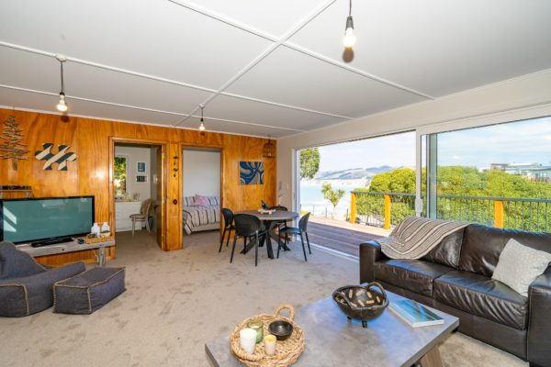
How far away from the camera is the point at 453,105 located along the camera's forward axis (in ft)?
10.1

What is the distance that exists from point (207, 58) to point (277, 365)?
2.19 metres

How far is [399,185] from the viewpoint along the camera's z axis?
6000 millimetres

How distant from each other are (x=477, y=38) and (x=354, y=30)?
0.90 m

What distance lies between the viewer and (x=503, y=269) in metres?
2.21

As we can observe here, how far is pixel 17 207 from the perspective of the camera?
3348mm

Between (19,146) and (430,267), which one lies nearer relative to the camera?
(430,267)

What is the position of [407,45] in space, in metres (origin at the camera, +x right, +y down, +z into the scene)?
(0.99, -1.03, 1.94)

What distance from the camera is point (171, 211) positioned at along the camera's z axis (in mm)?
4840

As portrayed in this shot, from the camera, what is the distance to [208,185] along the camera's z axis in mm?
7898

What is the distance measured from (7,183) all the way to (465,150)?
6.12 meters

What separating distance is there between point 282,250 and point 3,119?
4587 millimetres

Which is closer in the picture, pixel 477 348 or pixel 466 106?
pixel 477 348

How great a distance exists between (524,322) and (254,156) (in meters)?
4.90

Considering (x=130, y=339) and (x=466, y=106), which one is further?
(x=466, y=106)

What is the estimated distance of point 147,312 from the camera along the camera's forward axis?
8.49 feet

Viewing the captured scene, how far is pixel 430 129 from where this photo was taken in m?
3.36

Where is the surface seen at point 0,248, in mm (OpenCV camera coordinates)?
(-2710, 638, 2555)

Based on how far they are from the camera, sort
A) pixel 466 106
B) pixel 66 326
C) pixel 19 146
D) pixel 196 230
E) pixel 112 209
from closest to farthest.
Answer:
pixel 66 326 → pixel 466 106 → pixel 19 146 → pixel 112 209 → pixel 196 230

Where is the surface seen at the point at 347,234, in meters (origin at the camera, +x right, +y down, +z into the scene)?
(1.68, 1.19, 6.04)

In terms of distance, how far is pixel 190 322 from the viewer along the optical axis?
7.94 ft

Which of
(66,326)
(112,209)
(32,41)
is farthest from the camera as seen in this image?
(112,209)

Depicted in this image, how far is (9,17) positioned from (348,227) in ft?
21.3
